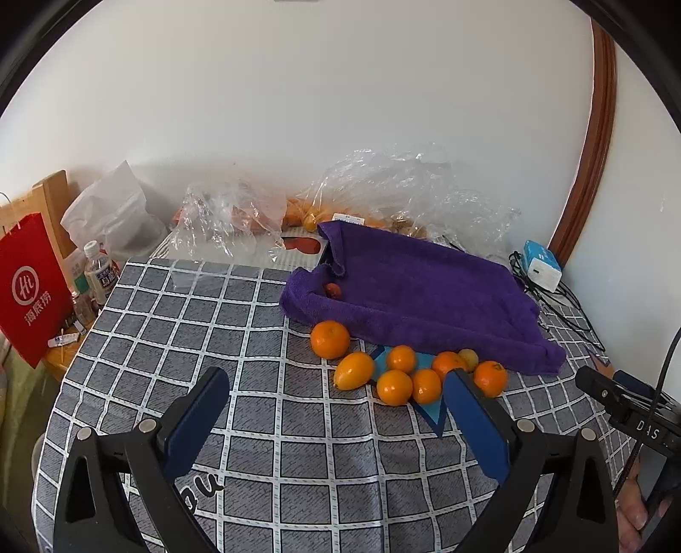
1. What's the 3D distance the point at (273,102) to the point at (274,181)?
I'd say 167 mm.
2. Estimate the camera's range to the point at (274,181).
About 492 mm.
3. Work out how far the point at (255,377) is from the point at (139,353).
The distance is about 134 mm.
